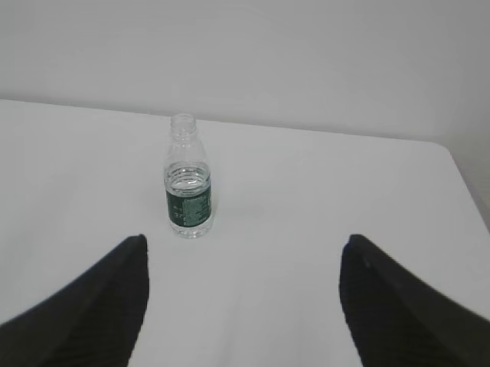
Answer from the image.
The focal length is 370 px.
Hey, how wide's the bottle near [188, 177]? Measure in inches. 2.3 in
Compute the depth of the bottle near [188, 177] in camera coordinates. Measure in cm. 46.2 cm
